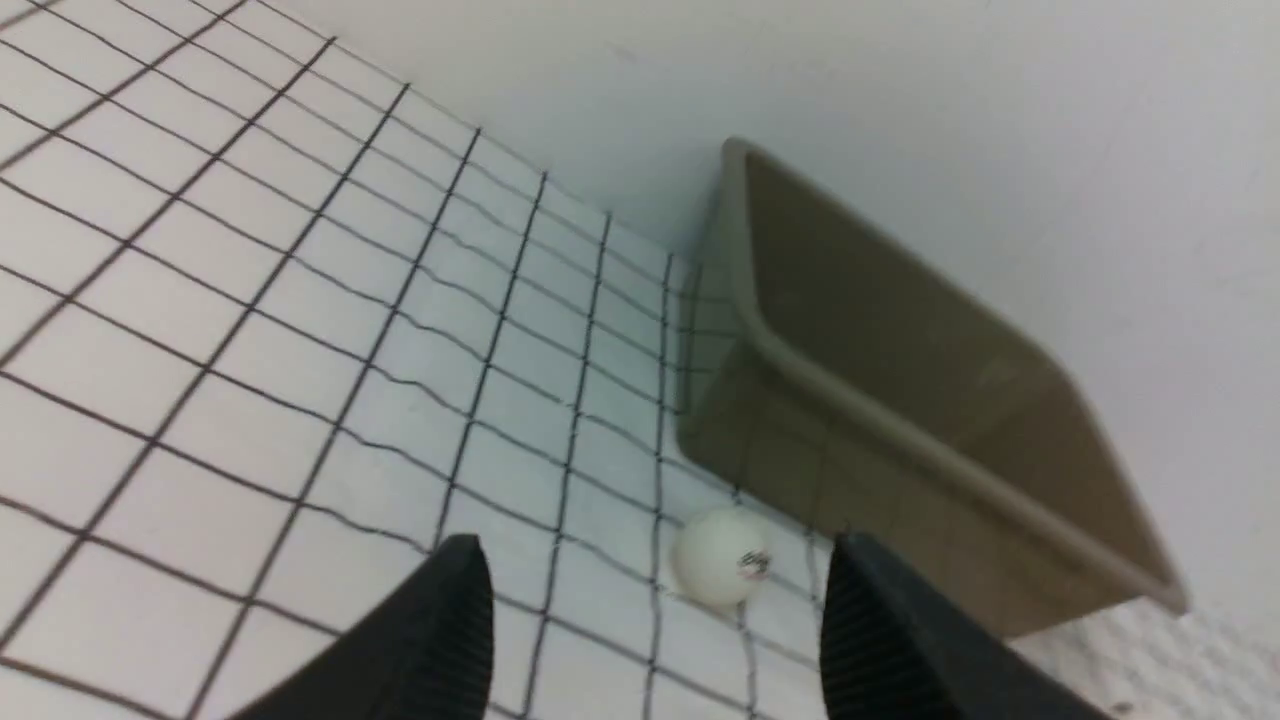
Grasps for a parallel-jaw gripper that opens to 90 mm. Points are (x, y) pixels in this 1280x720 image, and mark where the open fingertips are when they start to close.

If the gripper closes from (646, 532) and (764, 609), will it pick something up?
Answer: Yes

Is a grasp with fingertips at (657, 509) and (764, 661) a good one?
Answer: No

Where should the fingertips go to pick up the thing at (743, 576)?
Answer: [[646, 541], [763, 590]]

